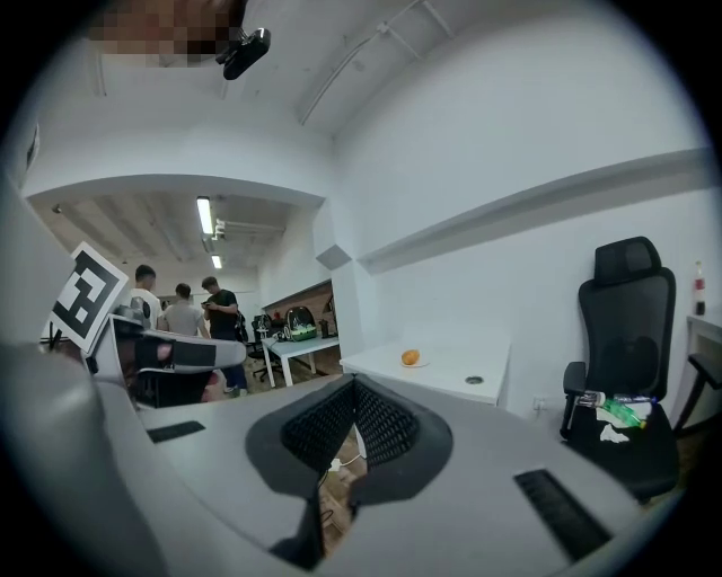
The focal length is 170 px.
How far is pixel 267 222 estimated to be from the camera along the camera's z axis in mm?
3175

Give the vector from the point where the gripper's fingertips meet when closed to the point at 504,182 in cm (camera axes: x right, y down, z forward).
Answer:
(71.3, -57.6, 49.6)

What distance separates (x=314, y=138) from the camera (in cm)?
148.5

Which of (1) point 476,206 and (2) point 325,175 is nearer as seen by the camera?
(1) point 476,206

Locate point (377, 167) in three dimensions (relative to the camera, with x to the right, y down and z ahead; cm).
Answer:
(13.7, -99.3, 121.8)

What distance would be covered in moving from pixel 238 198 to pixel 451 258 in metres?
3.27

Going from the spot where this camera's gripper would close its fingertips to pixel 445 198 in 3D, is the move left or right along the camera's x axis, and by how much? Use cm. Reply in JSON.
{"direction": "right", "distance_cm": 49.2}

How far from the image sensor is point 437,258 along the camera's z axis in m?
1.08

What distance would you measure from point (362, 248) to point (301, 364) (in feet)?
8.87

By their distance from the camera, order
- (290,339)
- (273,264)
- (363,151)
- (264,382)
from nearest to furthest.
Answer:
(363,151) → (290,339) → (264,382) → (273,264)

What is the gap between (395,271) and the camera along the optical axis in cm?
135.9

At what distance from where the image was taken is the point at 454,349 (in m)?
0.83

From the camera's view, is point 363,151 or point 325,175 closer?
point 363,151

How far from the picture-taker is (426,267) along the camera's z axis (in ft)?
3.76

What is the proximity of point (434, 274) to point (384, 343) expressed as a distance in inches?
29.68

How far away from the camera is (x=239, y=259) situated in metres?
4.66

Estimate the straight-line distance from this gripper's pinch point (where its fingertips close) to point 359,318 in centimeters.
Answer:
133.8

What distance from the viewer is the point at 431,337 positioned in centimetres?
113.3

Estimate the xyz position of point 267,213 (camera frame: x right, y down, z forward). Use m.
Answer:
(-1.819, -1.476, 2.952)

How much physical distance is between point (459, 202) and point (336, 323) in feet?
5.24

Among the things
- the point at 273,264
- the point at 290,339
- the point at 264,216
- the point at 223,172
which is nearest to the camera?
the point at 223,172

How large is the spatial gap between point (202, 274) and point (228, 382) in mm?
4269

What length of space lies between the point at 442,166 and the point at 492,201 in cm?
37.9

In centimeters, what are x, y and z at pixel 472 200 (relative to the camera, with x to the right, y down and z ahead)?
(58.6, -46.6, 74.3)

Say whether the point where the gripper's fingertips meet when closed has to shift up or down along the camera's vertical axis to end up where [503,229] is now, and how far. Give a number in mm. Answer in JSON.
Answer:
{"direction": "up", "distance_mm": 384}

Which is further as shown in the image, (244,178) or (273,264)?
(273,264)

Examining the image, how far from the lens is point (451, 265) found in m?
1.01
